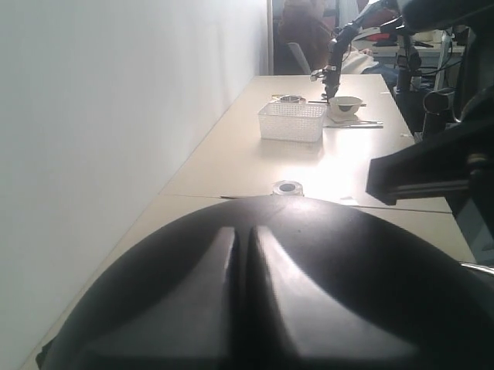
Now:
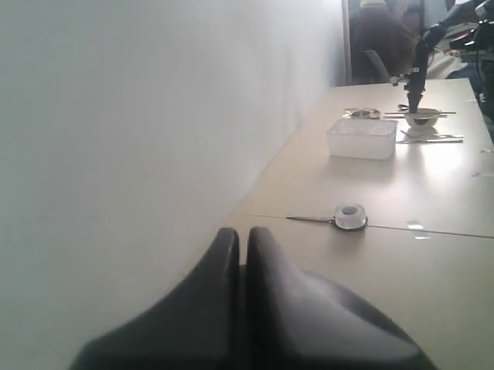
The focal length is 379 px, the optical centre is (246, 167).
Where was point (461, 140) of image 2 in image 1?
[382, 126]
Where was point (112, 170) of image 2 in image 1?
[19, 124]
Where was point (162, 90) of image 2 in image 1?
[85, 37]
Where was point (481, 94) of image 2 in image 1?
[395, 87]
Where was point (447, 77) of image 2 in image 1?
[362, 73]
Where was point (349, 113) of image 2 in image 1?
[276, 98]
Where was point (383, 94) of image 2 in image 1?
[306, 84]
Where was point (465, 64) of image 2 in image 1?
[377, 63]
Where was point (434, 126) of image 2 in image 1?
[355, 113]
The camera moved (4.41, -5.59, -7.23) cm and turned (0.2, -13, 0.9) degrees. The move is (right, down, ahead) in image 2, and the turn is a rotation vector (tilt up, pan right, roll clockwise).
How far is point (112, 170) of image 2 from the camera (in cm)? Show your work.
Match in image 1: (19, 124)
Lens distortion: small
Corrected for the turn = (19, 124) rotated by (-0.2, 13, -0.9) degrees = (123, 132)
Disparity in y = 132 - 170 = -38 px
Pixels from centre = 132 - 167 = -35 px
Depth = (focal length * move down - pixels from centre * move ahead) / disparity = (379 * (-5.59) - (-35) * (-7.23)) / (-38) = (-2118.61 - 253.05) / (-38) = -2371.66 / (-38) = 62.4 cm
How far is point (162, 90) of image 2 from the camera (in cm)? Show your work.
Match in image 1: (85, 37)
Lens distortion: small
Corrected for the turn = (85, 37) rotated by (-0.2, 13, -0.9) degrees = (177, 49)
Disparity in y = 49 - 90 = -41 px
Pixels from centre = 49 - 167 = -118 px
Depth = (focal length * move down - pixels from centre * move ahead) / disparity = (379 * (-5.59) - (-118) * (-7.23)) / (-41) = (-2118.61 - 853.14) / (-41) = -2971.75 / (-41) = 72.5 cm
